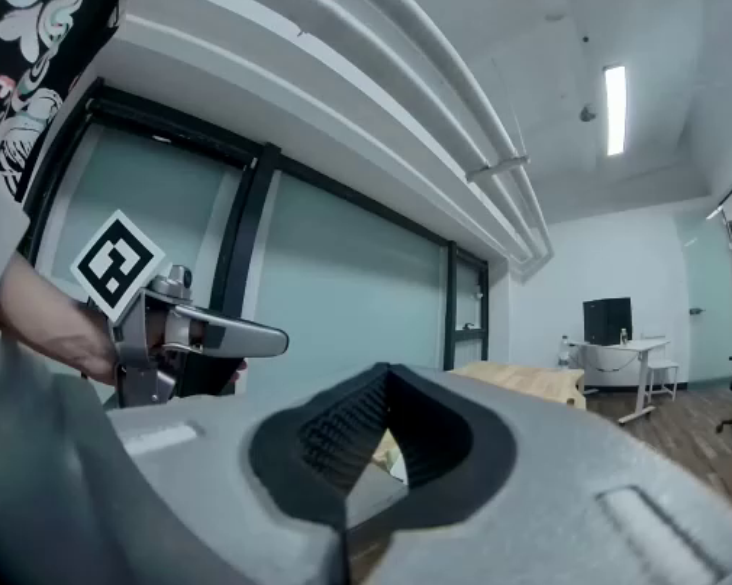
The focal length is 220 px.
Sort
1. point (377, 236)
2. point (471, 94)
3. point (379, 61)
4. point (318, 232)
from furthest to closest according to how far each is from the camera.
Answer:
point (377, 236), point (318, 232), point (471, 94), point (379, 61)

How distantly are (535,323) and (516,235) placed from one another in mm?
1500

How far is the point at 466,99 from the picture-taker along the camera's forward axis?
68.5 cm

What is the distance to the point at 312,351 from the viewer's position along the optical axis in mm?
1175

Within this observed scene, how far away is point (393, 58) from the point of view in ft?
1.858

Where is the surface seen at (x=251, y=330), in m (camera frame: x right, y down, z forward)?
(-0.098, 0.035, 0.181)

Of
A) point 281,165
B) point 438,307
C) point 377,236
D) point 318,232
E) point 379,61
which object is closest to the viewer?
point 379,61

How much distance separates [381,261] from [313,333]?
66.9 centimetres

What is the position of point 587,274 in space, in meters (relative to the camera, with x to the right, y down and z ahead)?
(3.222, -0.139, 2.310)

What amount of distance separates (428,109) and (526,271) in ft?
10.814

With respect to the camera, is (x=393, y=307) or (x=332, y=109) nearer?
(x=332, y=109)

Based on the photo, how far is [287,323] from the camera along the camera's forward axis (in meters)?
1.090

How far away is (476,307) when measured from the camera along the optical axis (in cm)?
254.2

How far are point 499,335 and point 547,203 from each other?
2480mm

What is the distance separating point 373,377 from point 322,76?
1111 mm

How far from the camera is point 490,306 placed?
254.0cm

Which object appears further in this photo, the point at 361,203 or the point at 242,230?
the point at 361,203

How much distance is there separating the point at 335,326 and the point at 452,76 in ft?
4.477

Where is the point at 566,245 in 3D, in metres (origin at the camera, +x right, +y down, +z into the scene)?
(3.097, -0.628, 2.570)

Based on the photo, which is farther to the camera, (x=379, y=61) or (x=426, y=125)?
(x=426, y=125)

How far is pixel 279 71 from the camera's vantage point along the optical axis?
609 millimetres

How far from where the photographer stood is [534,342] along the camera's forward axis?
9.309 ft

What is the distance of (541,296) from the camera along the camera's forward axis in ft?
9.299
